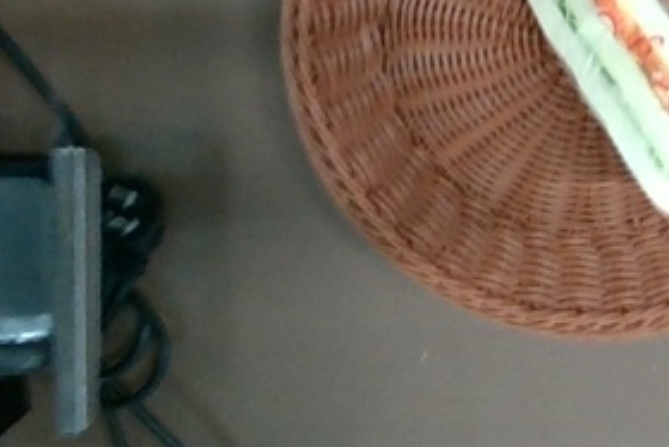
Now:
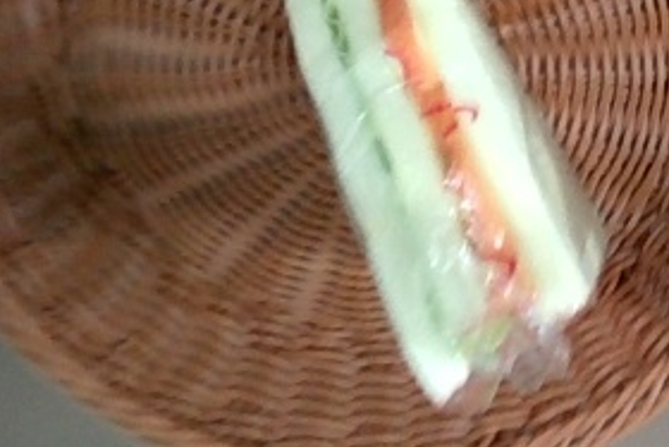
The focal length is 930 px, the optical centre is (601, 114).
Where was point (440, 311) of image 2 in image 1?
[659, 157]
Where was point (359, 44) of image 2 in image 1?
[581, 14]
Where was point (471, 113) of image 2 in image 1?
[659, 40]
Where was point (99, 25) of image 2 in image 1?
[406, 40]
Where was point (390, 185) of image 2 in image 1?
[616, 92]
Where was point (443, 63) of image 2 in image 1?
[636, 14]
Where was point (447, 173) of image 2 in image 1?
[651, 76]
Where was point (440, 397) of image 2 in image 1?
[667, 212]
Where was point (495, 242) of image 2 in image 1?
out of view
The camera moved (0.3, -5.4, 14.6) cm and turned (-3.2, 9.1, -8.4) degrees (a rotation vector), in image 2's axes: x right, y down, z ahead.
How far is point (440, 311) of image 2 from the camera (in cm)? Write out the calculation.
In image 1: (659, 157)
Lens distortion: small
With the camera's turn undone = (659, 157) rotated by (3.2, -9.1, 8.4) degrees = (508, 102)
Shift in y = 102 - 311 = -209 px
Pixels from centre = 102 - 114 = -12 px
Depth = (focal length * move down - pixels from centre * move ahead) / shift = (930 * (-5.4) - (-12) * 14.6) / (-209) = (-5022 - (-175.2)) / (-209) = -4846.8 / (-209) = 23.2 cm
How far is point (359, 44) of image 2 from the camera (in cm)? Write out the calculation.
In image 1: (581, 14)
Lens distortion: small
With the camera's turn undone = (581, 14) rotated by (3.2, -9.1, 8.4) degrees = (450, -54)
Shift in y = -54 - 44 = -98 px
Pixels from centre = -54 - 114 = -168 px
Depth = (focal length * move down - pixels from centre * move ahead) / shift = (930 * (-5.4) - (-168) * 14.6) / (-98) = (-5022 - (-2452.8)) / (-98) = -2569.2 / (-98) = 26.2 cm
